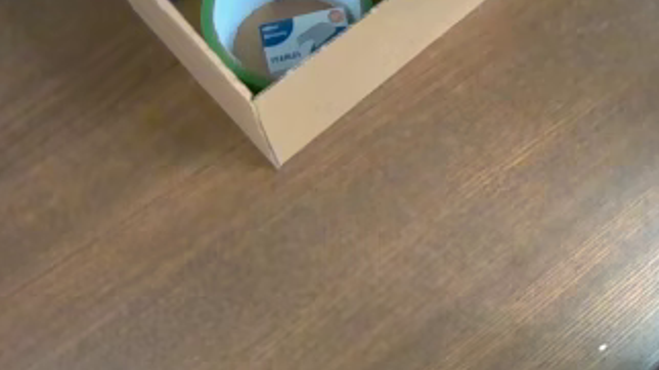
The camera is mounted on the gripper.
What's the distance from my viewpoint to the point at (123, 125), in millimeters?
approx. 405 mm

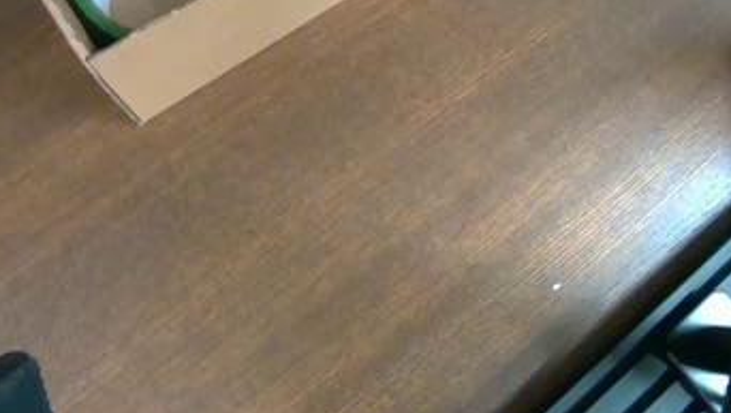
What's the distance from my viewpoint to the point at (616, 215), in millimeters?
approx. 391 mm

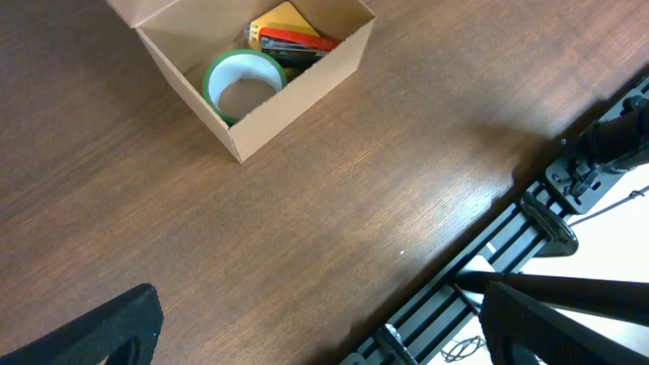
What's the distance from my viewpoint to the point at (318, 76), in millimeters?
approx. 338 mm

